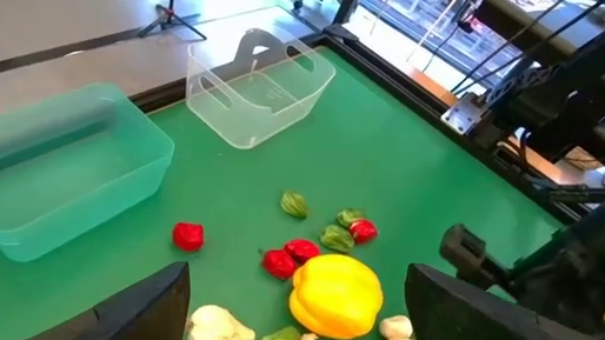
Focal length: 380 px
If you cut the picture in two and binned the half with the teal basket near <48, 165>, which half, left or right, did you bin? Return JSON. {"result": "left"}
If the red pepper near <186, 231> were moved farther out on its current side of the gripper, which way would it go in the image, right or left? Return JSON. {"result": "left"}
